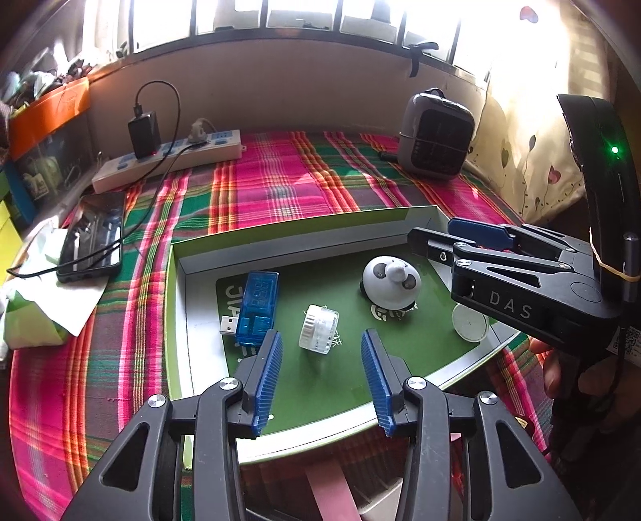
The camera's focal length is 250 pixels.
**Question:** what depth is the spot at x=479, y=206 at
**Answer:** About 319mm

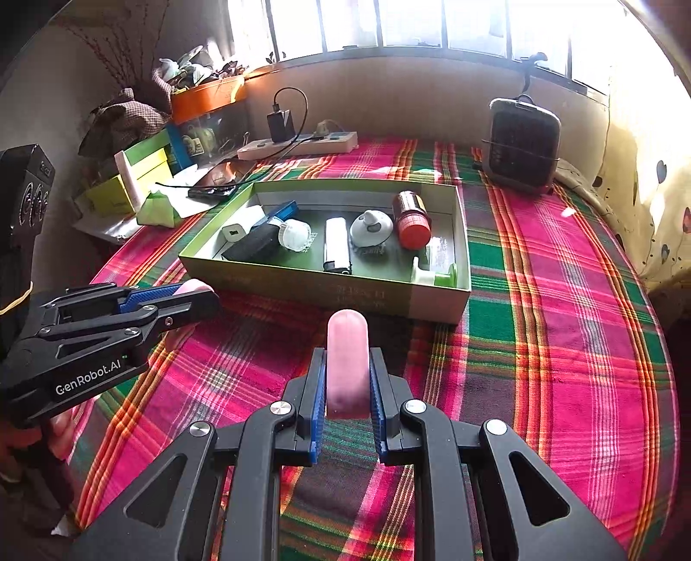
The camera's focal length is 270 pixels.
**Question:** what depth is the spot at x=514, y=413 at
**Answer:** About 123mm

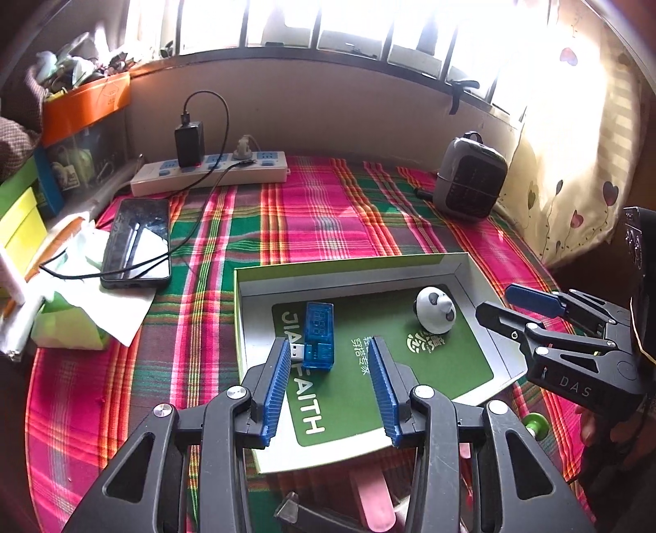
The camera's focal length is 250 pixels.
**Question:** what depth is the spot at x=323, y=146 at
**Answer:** About 465mm

